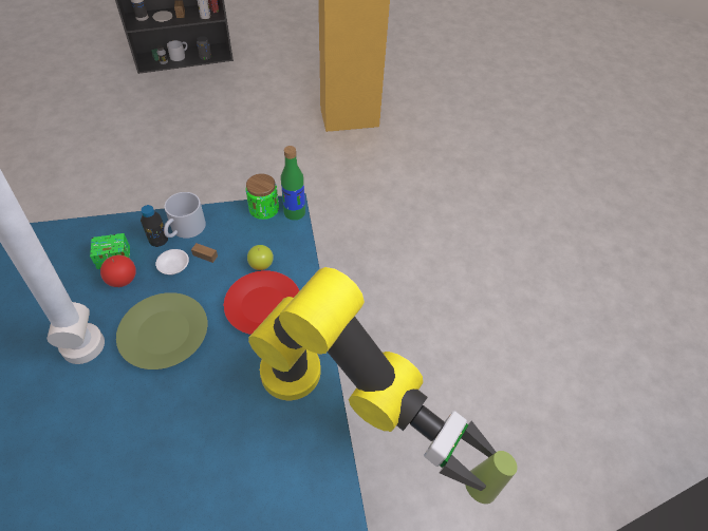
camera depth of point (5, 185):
0.9 m
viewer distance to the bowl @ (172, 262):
1.5 m
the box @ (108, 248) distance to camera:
1.4 m
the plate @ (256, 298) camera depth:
1.4 m
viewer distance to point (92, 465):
1.1 m
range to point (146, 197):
2.4 m
